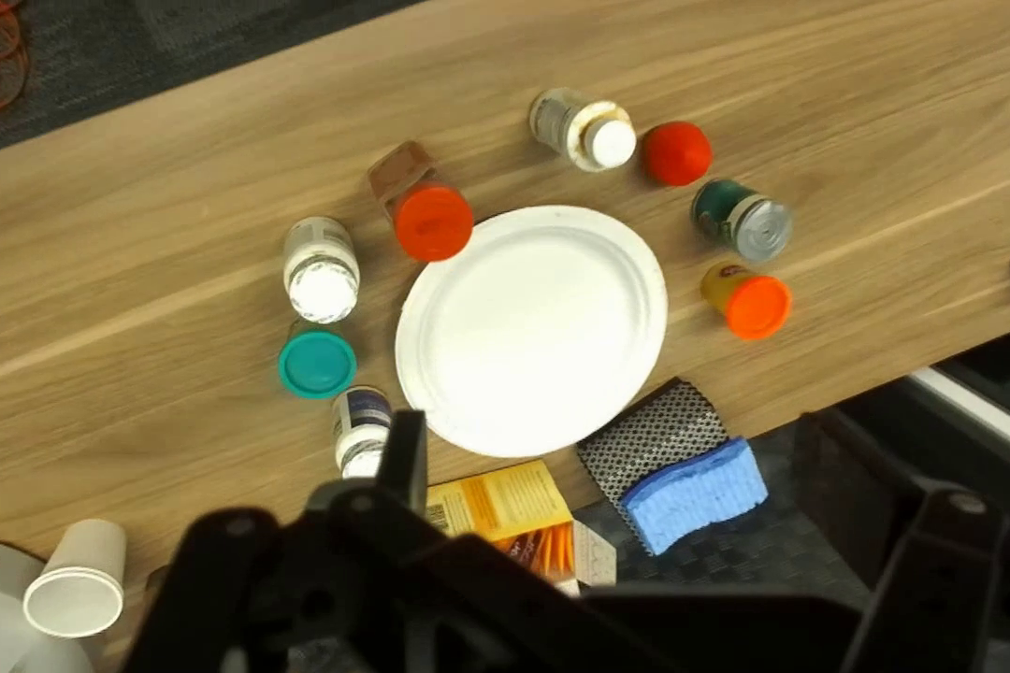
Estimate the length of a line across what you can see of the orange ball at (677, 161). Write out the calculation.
Actual size ≈ 4.3 cm
Edges: (677, 121), (677, 186)
Size in the image = 186 - 121 = 65 px
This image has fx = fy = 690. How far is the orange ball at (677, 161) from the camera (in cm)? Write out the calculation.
Depth = focal length · actual size / size in the image = 690 · 4.3 / 65 = 45.6 cm
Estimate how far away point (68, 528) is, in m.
0.53
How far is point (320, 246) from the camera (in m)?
0.41
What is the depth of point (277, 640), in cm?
10.8
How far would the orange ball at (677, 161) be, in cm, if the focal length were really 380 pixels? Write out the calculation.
Depth = focal length · actual size / size in the image = 380 · 4.3 / 65 = 25.1 cm
